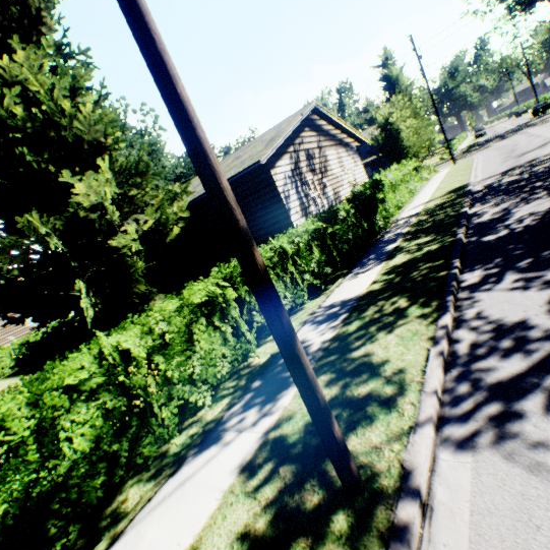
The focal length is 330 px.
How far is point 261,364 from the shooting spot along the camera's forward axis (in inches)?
262

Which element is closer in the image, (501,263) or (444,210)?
(501,263)

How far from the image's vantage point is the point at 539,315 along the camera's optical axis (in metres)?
4.48

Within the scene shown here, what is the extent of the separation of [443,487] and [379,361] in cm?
210

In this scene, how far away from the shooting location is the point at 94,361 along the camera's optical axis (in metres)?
4.92

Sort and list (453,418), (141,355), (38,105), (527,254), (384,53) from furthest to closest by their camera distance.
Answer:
(384,53) → (38,105) → (527,254) → (141,355) → (453,418)

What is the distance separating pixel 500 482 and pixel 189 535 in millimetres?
3023

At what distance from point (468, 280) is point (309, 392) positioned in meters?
5.15

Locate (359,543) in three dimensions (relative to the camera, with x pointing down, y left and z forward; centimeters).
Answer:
(213, -68, 268)

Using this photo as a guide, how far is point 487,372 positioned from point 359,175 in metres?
16.8

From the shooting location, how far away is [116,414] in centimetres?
475

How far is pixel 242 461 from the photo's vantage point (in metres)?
4.22

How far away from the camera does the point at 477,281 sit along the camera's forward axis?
246 inches

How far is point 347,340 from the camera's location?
6.04m

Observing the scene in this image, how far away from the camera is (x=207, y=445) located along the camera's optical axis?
4.86m

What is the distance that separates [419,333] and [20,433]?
5384 millimetres

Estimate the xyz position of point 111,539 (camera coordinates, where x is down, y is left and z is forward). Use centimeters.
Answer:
(305, 189, 395)

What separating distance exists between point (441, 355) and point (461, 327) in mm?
917

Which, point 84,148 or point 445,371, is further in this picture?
point 84,148

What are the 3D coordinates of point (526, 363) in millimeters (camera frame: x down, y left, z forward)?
(1025, -2940, 3793)

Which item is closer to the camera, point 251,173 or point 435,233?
point 435,233

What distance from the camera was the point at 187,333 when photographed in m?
6.03

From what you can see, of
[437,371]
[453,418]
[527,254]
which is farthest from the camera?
[527,254]
